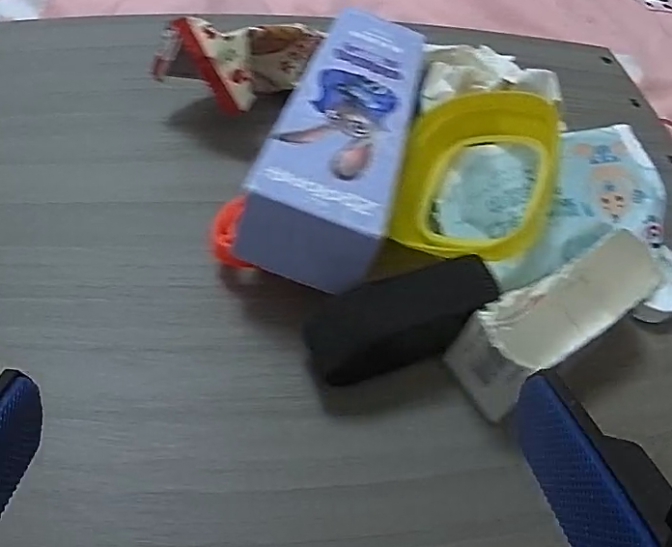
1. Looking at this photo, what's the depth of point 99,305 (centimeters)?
about 19.7 cm
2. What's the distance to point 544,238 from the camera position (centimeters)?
about 21.4 cm
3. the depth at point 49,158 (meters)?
about 0.233 m
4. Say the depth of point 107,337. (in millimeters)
about 191 mm
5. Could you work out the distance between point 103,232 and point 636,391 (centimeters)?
about 21.7 cm
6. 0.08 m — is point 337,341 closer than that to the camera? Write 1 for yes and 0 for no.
0
